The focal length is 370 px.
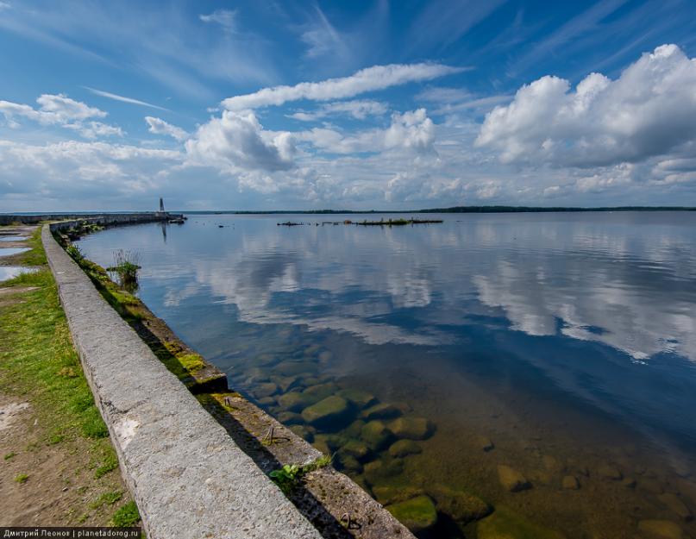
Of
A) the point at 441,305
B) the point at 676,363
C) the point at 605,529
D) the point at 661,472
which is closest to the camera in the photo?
the point at 605,529

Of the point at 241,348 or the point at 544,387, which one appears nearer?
the point at 544,387

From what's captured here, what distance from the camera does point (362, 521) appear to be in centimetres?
364

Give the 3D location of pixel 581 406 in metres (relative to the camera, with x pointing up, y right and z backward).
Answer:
(-3.42, 5.83, -9.12)

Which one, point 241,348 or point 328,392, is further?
point 241,348

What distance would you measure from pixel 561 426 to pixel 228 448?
7915 mm

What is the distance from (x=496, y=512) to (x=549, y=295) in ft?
54.4

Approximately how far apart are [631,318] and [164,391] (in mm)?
18472

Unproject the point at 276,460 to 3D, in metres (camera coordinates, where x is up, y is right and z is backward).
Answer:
(-2.24, -0.84, -4.27)

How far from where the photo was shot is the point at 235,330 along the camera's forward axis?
14.3m

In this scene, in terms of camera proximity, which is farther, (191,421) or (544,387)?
(544,387)

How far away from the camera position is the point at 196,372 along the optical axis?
661 cm

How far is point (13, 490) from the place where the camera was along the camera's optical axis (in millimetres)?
3957

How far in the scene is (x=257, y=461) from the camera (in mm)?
4234

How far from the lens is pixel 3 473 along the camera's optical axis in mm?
4188

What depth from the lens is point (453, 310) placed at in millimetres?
17344

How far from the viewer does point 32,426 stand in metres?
5.05

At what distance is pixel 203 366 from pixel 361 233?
6932 centimetres

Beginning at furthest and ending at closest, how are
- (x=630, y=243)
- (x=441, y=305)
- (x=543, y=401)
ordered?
(x=630, y=243)
(x=441, y=305)
(x=543, y=401)

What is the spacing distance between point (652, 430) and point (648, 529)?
3.41 meters

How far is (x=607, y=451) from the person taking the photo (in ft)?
24.3

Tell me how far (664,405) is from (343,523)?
9739 mm

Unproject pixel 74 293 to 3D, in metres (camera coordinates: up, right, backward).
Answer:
(-0.61, -6.92, -9.24)
